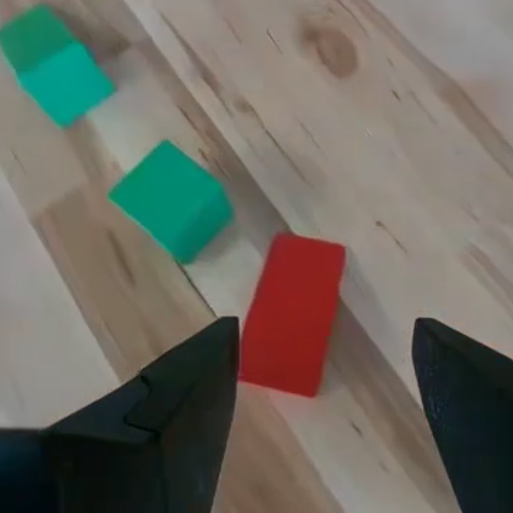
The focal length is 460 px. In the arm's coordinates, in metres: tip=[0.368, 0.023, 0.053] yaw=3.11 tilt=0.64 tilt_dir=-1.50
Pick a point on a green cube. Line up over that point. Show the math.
Green cube: at (171, 200)
Spot straight below the gripper: (332, 362)
Offset right in the image ~ -0.056 m
Offset up in the image ~ 0.054 m
Image right, in the arm's axes = (cos(yaw), sin(yaw)) = (cos(3.11), sin(3.11)) = (-1.000, 0.032)
Image up, in the arm's axes = (-sin(yaw), cos(yaw)) = (-0.032, -1.000)
Move = offset right * image right + offset up * image up = -0.056 * (-1.000, 0.032) + 0.054 * (-0.032, -1.000) = (0.054, -0.056) m
Target = tip + move = (0.368, 0.023) + (0.054, -0.056) = (0.422, -0.033) m
Length of the move = sqrt(0.054**2 + (-0.056)**2) = 0.078 m
Lined up before moving (within 0.02 m)? 0.078 >= 0.02, so no
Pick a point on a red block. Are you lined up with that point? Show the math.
Red block: at (292, 314)
Spot straight below the gripper: (332, 362)
Offset right in the image ~ -0.013 m
Offset up in the image ~ 0.016 m
Image right, in the arm's axes = (cos(yaw), sin(yaw)) = (cos(3.11), sin(3.11)) = (-1.000, 0.032)
Image up, in the arm's axes = (-sin(yaw), cos(yaw)) = (-0.032, -1.000)
Move = offset right * image right + offset up * image up = -0.013 * (-1.000, 0.032) + 0.016 * (-0.032, -1.000) = (0.012, -0.016) m
Target = tip + move = (0.368, 0.023) + (0.012, -0.016) = (0.380, 0.007) m
Length of the move = sqrt(0.012**2 + (-0.016)**2) = 0.02000 m
Lined up (within 0.02 m)? 0.02000 >= 0.02, so no
